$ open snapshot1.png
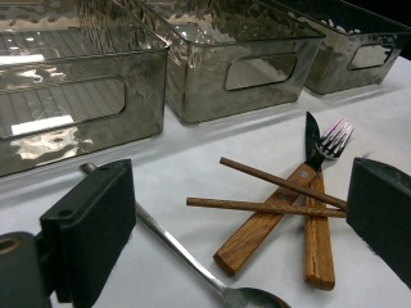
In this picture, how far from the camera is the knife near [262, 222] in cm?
17.0
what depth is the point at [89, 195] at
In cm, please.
6.8
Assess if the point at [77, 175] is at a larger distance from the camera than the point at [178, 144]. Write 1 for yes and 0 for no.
0
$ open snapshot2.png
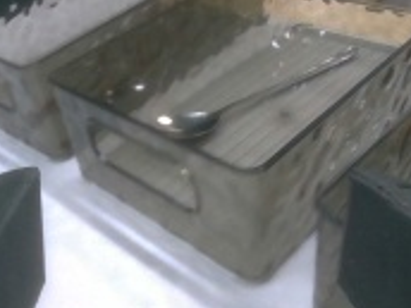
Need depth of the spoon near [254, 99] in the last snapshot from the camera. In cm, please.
39.3
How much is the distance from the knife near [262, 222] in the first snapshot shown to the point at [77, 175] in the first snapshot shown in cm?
13.0
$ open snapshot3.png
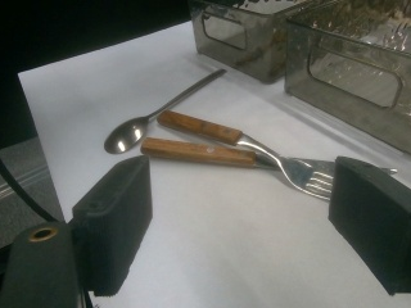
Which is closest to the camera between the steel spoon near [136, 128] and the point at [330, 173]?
point at [330, 173]
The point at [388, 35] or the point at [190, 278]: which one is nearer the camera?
point at [190, 278]
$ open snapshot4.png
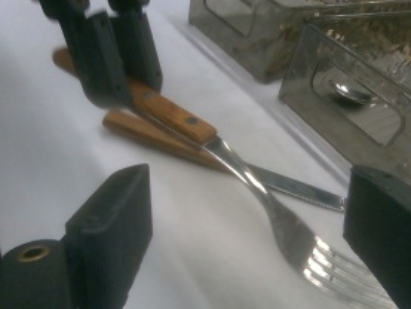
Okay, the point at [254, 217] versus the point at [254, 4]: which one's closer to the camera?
point at [254, 217]
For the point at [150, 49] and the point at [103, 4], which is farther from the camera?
point at [103, 4]
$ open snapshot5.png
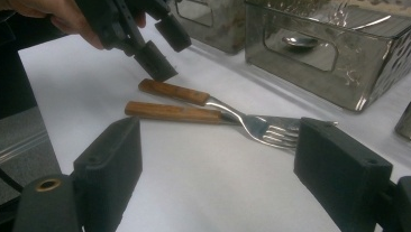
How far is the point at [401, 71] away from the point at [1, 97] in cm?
153.2
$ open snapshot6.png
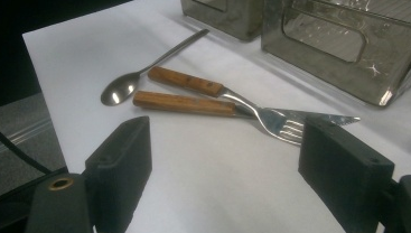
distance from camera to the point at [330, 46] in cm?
22.0
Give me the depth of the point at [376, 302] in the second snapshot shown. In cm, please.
9.0
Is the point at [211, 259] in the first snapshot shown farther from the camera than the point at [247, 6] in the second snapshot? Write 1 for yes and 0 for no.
0
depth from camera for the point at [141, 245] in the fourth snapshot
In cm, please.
9.0
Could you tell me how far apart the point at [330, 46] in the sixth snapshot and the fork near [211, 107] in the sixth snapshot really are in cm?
12.0
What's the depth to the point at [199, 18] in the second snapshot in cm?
38.1
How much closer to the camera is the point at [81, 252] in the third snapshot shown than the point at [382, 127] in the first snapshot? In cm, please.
23.6
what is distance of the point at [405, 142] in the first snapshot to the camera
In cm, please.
28.8
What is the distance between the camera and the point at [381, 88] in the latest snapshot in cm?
20.1
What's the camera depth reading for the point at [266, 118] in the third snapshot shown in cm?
27.5
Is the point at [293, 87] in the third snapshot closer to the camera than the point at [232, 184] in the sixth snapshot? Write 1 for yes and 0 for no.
0
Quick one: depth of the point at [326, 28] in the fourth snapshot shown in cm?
28.8
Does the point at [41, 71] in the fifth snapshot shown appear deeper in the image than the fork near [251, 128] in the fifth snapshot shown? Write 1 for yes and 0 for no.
1
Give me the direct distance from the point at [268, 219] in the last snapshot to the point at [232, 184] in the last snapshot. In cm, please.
3.4
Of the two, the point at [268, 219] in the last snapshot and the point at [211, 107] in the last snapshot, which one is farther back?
point at [211, 107] in the last snapshot
